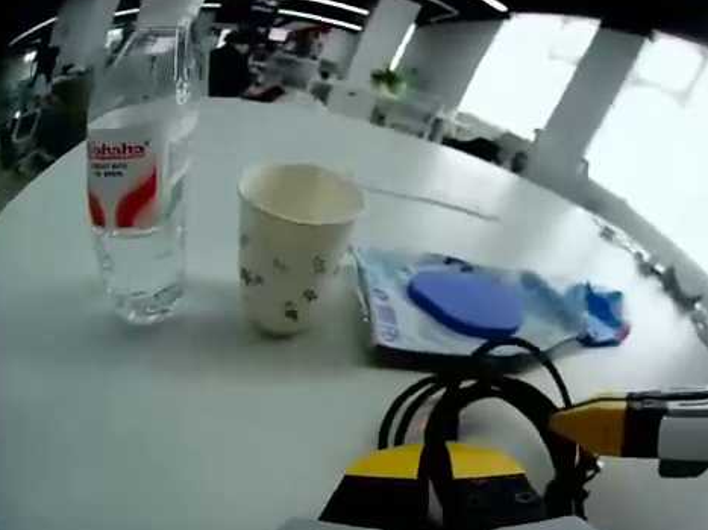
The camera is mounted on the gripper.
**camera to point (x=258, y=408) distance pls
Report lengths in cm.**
14.1

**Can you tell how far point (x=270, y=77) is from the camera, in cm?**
247.0

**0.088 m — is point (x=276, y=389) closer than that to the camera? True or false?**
False

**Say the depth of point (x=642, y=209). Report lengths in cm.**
169.1

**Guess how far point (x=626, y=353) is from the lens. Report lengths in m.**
0.278

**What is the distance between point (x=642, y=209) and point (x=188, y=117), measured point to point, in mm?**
2731

